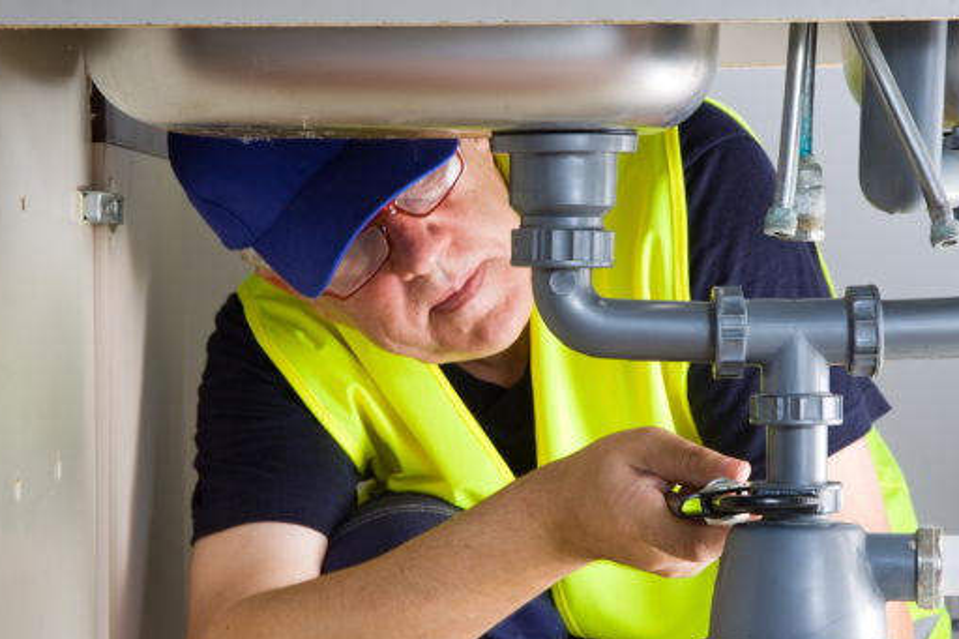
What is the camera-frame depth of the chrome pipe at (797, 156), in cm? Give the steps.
Opposite edges: (806, 23), (794, 241)
Actual size across the line of sight ≈ 13.0 cm
Apparent size = √((806 − 794)² + (241 − 23)²) = 218 px
Focal length ≈ 2780 px
Distance from the camera = focal length × actual size ÷ apparent size = 2780 × 13.0 ÷ 218 = 165.8 cm
